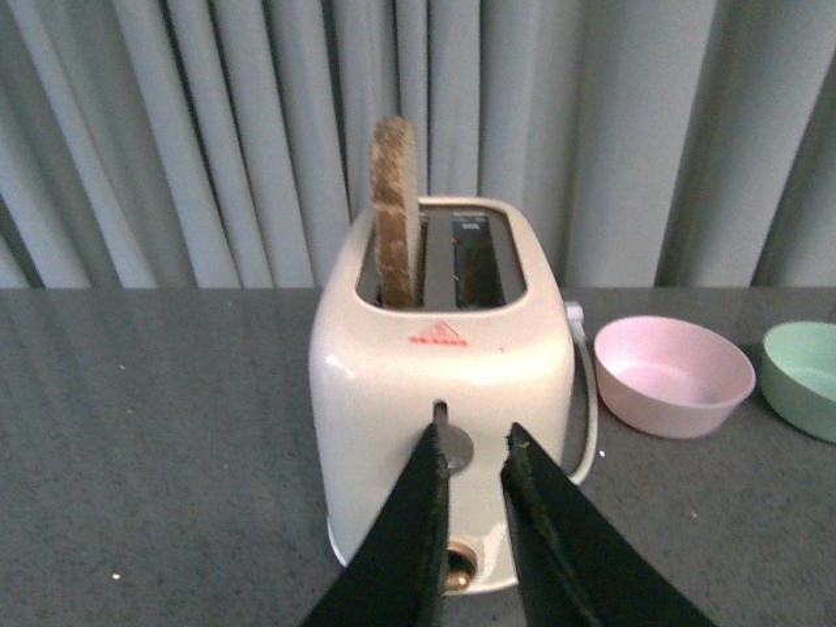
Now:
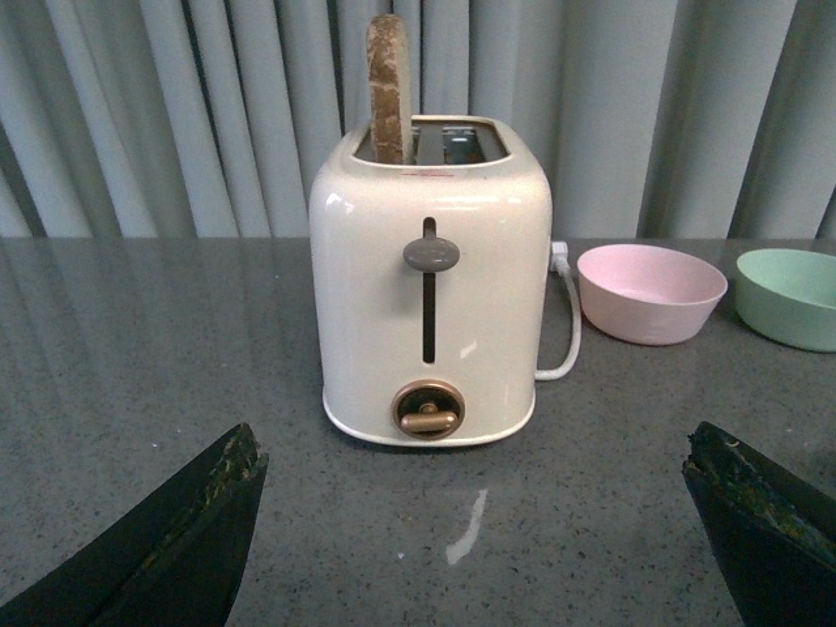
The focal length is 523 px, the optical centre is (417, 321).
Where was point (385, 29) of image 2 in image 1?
[390, 147]
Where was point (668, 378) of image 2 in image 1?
[690, 483]
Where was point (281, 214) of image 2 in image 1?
[283, 263]
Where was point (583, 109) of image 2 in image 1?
[600, 158]
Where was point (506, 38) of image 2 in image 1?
[519, 90]
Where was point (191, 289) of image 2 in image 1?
[191, 360]
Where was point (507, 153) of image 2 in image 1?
[524, 283]
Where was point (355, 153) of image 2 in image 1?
[358, 282]
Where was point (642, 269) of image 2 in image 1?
[662, 347]
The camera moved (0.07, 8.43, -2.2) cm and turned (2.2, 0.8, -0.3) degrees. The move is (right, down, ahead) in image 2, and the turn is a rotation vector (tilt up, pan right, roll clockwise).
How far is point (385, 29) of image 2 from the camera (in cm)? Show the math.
Same point in image 1: (390, 147)
Lens distortion: small
Without the rotation = (390, 147) rotated by (-2.2, -0.8, 0.3) degrees = (384, 169)
Disparity in y = 169 - 29 = 140 px
Pixels from centre = 169 - 321 = -152 px
Depth = (focal length * move down - pixels from centre * move ahead) / disparity = (523 * 8.43 - (-152) * (-2.2)) / 140 = (4408.89 - 334.4) / 140 = 4074.49 / 140 = 29.1 cm
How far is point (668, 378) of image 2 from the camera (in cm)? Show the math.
Same point in image 1: (690, 483)
Lens distortion: small
Without the rotation = (690, 483) rotated by (-2.2, -0.8, 0.3) degrees = (683, 505)
Disparity in y = 505 - 378 = 127 px
Pixels from centre = 505 - 321 = 184 px
Depth = (focal length * move down - pixels from centre * move ahead) / disparity = (523 * 8.43 - 184 * (-2.2)) / 127 = (4408.89 - (-404.8)) / 127 = 4813.69 / 127 = 37.9 cm
